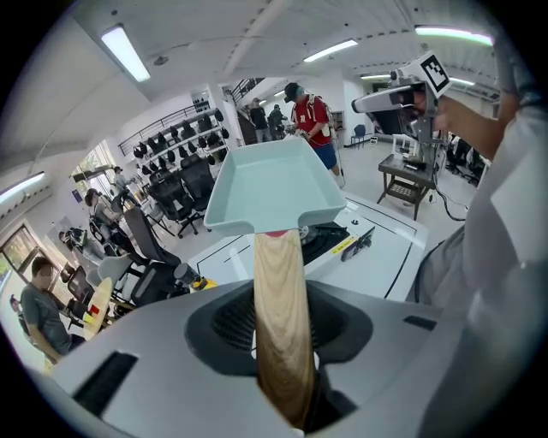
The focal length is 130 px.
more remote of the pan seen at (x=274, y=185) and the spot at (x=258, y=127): spot at (x=258, y=127)
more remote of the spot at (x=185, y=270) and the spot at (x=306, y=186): spot at (x=185, y=270)
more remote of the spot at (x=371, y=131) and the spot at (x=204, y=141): spot at (x=371, y=131)
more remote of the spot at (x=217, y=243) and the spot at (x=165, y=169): spot at (x=165, y=169)
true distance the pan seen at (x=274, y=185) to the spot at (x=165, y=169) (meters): 2.107
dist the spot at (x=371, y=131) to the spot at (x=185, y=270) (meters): 6.997
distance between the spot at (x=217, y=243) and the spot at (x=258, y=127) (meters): 3.831
